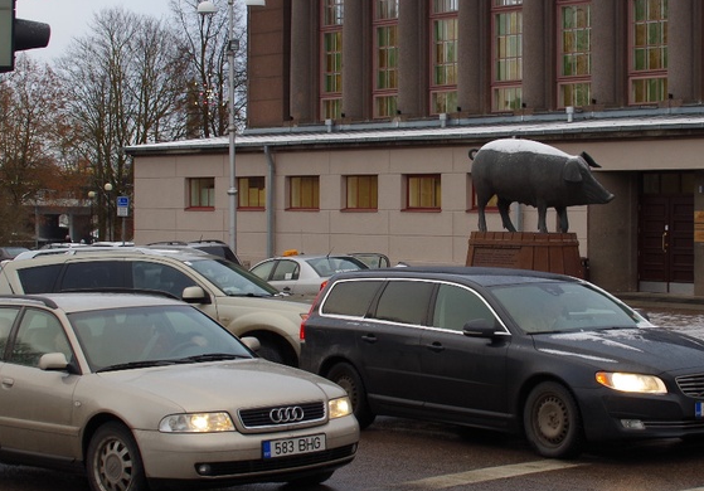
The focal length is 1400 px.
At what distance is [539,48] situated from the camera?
41.7 meters

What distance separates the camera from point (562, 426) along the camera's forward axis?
39.4 ft

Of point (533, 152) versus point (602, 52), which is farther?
point (602, 52)

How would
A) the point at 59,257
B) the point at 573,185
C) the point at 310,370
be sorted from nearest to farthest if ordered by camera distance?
the point at 310,370, the point at 59,257, the point at 573,185

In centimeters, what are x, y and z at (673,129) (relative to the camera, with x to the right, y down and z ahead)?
(789, -286, 3398)

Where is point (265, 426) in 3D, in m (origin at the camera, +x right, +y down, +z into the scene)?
(-0.60, 1.26, 9.82)

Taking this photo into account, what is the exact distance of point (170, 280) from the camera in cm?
1771

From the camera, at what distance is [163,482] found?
963cm

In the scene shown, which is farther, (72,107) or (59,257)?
(72,107)

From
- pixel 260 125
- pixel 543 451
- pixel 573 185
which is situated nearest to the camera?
pixel 543 451

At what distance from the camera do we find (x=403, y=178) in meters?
41.0

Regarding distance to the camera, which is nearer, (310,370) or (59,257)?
(310,370)

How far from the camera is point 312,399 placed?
1017cm

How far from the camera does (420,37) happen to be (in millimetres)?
45526

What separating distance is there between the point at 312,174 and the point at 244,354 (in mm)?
32692

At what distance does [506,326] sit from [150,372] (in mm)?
3686

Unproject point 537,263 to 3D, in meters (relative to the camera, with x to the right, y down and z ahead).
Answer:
(3.65, 0.36, 27.48)

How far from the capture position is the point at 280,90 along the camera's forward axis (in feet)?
165

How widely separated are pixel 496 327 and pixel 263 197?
109 ft

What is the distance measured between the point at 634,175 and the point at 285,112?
17.3 m

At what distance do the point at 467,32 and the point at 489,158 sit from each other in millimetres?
16490

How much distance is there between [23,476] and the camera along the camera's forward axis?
38.5 feet

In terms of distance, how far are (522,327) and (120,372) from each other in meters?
3.93
